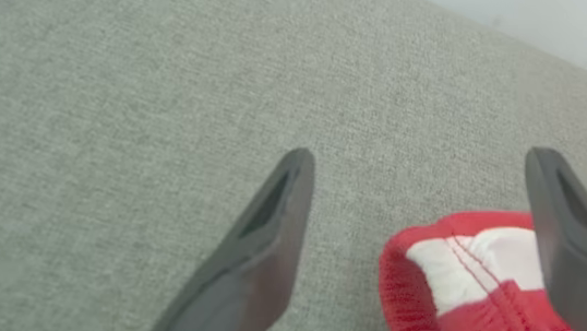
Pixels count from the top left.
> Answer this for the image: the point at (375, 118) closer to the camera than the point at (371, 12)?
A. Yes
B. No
A. Yes
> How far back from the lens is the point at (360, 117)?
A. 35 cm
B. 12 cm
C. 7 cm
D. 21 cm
D. 21 cm
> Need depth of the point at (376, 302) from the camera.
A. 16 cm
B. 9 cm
A. 16 cm
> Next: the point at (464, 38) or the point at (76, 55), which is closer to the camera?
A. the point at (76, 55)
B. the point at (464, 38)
A. the point at (76, 55)
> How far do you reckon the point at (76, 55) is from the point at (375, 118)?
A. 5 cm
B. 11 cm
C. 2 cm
B. 11 cm
